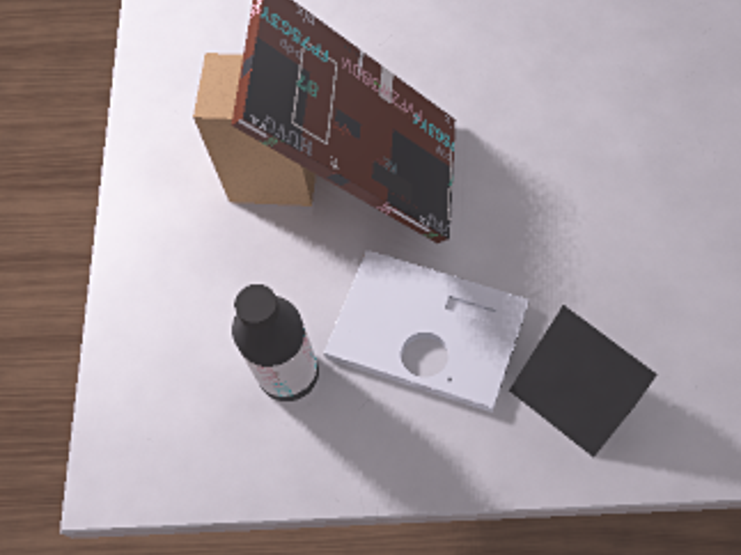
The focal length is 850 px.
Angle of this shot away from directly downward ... 27°
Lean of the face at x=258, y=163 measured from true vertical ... 0°
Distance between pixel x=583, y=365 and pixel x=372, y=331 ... 18 cm
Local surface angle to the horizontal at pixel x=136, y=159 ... 0°
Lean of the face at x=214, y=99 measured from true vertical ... 90°
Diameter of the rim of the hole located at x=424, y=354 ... 4 cm
